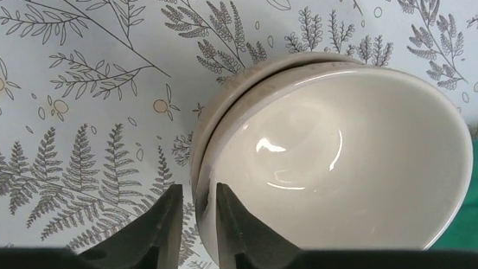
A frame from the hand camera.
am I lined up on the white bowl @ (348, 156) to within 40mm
no
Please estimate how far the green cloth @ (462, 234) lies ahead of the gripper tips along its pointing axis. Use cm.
approx. 2.8cm
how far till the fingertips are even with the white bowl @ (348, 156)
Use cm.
approx. 3.6cm
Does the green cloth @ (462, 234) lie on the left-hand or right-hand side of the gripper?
right
